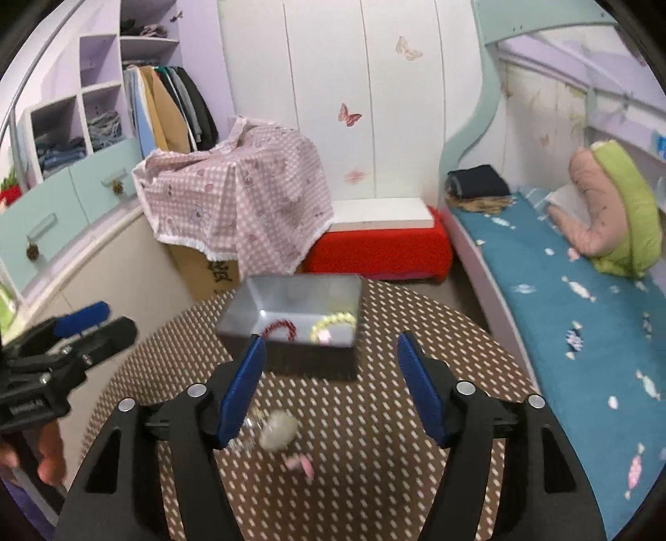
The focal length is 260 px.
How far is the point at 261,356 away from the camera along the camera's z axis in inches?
4.35

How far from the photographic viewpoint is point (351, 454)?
0.19 metres

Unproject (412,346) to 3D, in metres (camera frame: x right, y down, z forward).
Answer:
(0.035, 0.029, 0.101)

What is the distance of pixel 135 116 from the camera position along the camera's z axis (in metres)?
0.69

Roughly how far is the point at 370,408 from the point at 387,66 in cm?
144.4

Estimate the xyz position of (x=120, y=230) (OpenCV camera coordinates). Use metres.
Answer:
(-0.730, -0.163, 0.680)

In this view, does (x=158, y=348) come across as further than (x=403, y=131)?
No

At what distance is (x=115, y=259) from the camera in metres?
0.66

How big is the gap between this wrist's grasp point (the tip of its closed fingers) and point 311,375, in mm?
144

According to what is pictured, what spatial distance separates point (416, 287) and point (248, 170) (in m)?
1.05

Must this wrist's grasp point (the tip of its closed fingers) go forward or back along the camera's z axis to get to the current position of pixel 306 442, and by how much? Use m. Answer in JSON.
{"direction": "forward", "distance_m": 0.074}

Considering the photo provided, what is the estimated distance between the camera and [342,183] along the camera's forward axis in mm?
1426

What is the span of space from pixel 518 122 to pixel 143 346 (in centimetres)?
185.5

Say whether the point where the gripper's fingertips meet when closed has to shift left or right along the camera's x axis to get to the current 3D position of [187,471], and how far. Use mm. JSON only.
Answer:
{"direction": "left", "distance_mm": 35}

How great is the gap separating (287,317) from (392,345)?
5.51 inches

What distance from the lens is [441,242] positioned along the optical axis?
1195mm

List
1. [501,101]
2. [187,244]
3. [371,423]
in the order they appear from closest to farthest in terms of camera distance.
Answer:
[371,423], [187,244], [501,101]

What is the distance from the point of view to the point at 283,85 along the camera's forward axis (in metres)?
1.08

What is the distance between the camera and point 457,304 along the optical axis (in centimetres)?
123.1

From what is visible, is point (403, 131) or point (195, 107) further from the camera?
point (403, 131)

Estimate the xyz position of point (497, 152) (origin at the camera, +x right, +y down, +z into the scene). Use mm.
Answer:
(991, -727, 1142)

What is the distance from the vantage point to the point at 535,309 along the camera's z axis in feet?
1.98

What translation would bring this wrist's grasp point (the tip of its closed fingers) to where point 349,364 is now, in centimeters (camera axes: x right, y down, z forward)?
(1.8, 4.5, 9.9)

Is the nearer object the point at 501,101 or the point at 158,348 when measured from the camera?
the point at 158,348

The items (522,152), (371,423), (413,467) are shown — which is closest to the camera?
(413,467)

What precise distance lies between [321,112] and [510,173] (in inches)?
46.71

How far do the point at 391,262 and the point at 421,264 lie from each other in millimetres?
164
